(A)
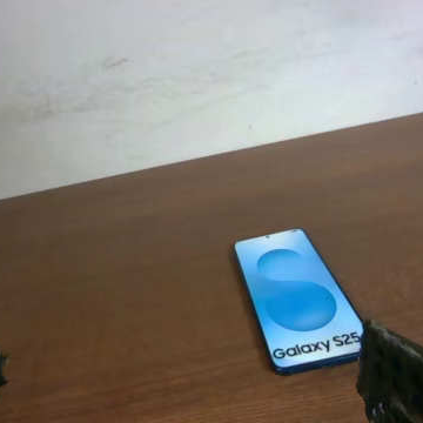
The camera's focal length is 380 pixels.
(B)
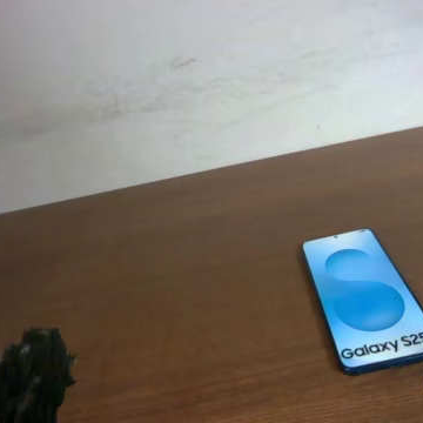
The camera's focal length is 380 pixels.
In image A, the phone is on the right.
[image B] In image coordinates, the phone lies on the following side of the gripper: right.
